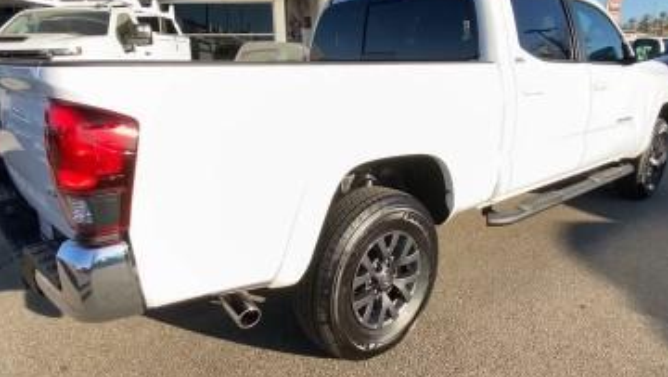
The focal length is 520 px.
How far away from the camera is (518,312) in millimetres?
3077

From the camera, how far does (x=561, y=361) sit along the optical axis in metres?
2.61

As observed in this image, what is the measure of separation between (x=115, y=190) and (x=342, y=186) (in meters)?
1.15

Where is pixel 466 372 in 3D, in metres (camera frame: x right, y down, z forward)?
(0.65, 0.90, 2.53)

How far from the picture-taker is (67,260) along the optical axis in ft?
5.87

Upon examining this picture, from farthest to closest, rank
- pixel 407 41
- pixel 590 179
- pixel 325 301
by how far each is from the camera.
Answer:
1. pixel 590 179
2. pixel 407 41
3. pixel 325 301

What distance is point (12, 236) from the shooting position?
261cm

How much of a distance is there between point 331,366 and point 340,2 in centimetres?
270

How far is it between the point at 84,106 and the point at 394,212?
4.66ft

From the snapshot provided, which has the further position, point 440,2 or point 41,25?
point 41,25

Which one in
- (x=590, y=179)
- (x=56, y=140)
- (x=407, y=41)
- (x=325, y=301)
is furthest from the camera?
(x=590, y=179)

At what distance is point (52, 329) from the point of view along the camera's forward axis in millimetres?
2920

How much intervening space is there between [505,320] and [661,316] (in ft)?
3.02

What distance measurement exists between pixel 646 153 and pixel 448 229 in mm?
2181

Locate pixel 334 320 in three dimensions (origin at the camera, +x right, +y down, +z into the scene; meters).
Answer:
(0.01, 0.61, 2.39)

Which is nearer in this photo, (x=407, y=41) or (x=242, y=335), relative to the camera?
(x=242, y=335)

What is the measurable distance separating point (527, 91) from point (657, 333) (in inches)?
60.3

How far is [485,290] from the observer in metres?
3.36

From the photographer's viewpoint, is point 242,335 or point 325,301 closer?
point 325,301

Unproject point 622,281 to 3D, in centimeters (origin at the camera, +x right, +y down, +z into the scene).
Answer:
(193, 62, 345)

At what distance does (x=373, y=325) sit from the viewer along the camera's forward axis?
262 centimetres

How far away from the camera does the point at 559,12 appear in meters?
3.69

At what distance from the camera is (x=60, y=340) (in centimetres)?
282
